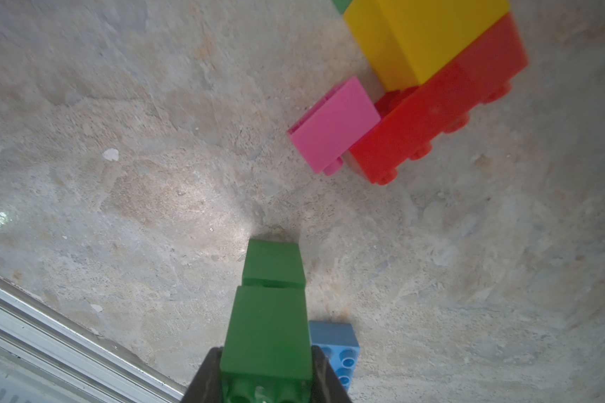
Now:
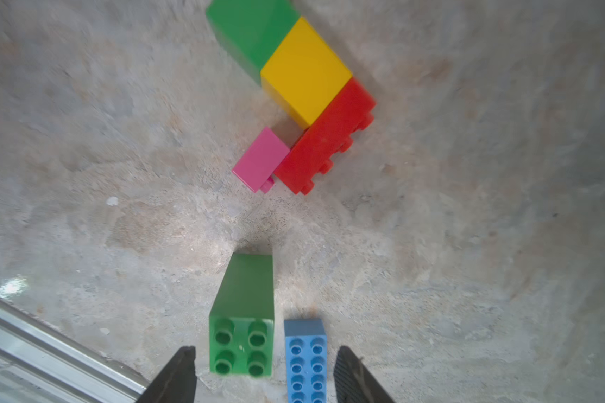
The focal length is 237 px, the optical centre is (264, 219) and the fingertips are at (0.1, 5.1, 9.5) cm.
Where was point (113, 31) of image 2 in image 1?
out of view
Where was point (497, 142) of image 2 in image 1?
out of view
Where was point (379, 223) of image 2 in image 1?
[449, 228]
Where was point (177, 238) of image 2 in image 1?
[194, 213]
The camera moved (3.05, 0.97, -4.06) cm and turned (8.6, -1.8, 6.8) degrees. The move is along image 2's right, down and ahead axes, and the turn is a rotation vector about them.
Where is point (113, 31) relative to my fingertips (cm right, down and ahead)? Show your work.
In image 1: out of view, so can't triangulate
Depth: about 15.6 cm
Right of the camera: about -9.9 cm
Down from the camera: about -11.6 cm
Offset = (right, down, depth) - fingertips = (-9.9, -11.6, 15.6) - (0.1, 5.1, 9.5) = (-10.0, -16.7, 6.1) cm
Would closing now pinch that exact spot? no
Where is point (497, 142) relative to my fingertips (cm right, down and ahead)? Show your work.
In image 1: out of view, so can't triangulate
Depth: about 16.3 cm
Right of the camera: about 16.1 cm
Down from the camera: about -5.0 cm
Offset = (right, down, depth) - fingertips = (16.1, -5.0, 16.3) - (0.1, 5.1, 9.5) = (16.0, -10.1, 6.8) cm
Would closing now pinch that exact spot? no
